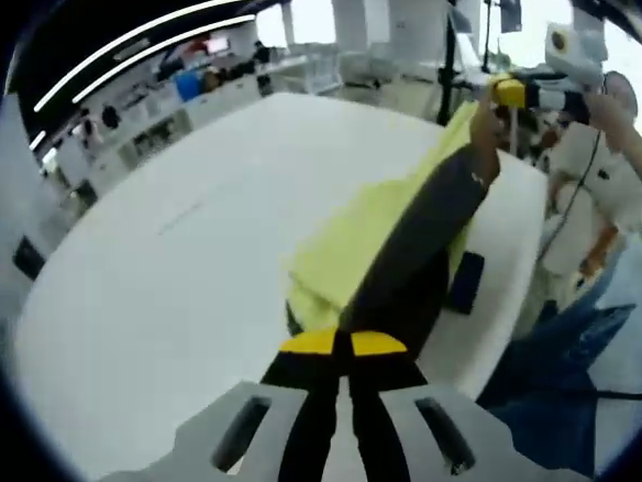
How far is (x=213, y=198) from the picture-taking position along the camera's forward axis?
18.19 inches

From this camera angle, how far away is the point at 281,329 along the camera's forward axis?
0.264 meters

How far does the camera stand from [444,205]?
118mm

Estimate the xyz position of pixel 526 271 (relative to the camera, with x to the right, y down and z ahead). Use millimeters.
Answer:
(298, 50, 242)

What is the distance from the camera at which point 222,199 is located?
17.90 inches

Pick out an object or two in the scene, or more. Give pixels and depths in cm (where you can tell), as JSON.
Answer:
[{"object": "white table", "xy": [166, 303], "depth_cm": 30.8}, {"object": "dark brown band", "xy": [420, 247]}, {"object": "yellow garment", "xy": [360, 236], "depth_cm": 32.6}]

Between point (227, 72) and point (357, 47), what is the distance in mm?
2563

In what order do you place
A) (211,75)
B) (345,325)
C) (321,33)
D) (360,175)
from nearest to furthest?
(345,325) < (360,175) < (211,75) < (321,33)

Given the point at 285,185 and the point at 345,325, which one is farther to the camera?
the point at 285,185

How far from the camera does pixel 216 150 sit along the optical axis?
0.638 m

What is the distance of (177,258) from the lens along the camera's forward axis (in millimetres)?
368

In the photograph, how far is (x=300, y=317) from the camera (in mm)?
268

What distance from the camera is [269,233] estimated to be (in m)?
0.368

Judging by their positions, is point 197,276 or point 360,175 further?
point 360,175

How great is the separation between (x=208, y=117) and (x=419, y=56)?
4072mm

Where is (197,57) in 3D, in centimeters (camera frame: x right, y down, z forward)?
(-336.5, -462.8, 400.0)

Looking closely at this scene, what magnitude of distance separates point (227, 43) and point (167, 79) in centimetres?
200.4

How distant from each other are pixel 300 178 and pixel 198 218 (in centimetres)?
22.5
